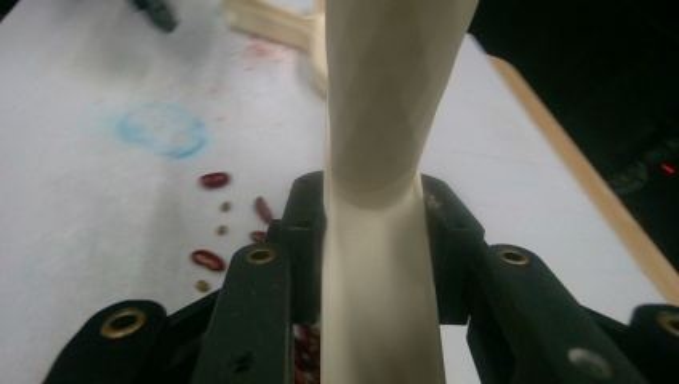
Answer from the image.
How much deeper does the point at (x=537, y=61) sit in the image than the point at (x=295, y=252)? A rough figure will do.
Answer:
About 115 centimeters.
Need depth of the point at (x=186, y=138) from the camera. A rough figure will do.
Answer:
About 21 centimeters.
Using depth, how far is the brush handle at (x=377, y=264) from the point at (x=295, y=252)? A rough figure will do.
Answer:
About 2 centimeters.
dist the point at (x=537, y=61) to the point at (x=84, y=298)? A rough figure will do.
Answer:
About 145 centimeters.
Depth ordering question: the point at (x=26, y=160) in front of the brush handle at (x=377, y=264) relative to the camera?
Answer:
Nope.
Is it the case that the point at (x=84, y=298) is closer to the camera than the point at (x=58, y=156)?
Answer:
Yep.
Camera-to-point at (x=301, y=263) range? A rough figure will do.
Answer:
About 8 centimeters.
